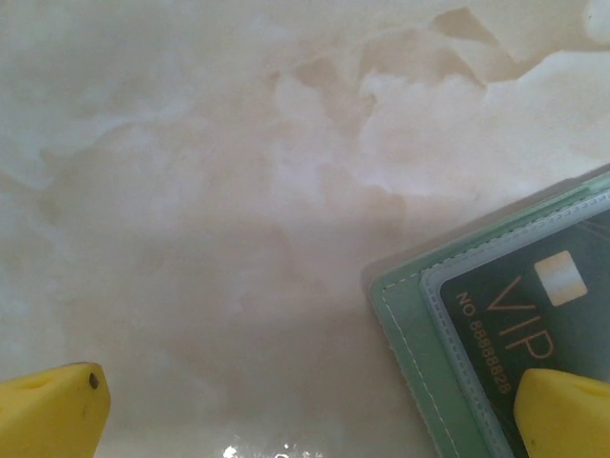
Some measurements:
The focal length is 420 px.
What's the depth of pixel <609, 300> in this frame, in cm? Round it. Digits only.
9
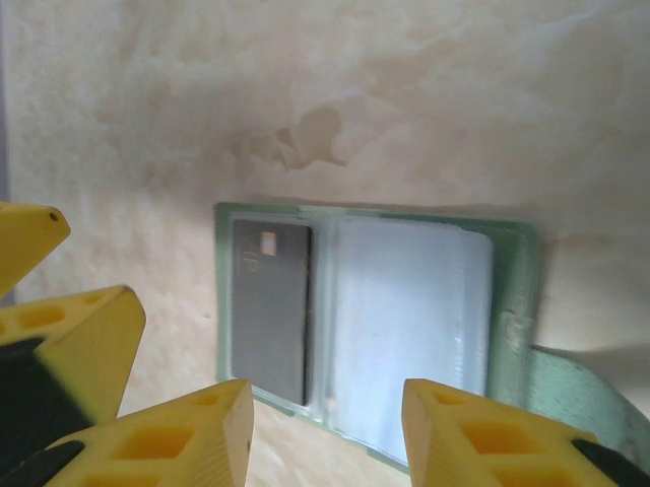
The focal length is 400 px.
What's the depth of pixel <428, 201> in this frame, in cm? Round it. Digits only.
15
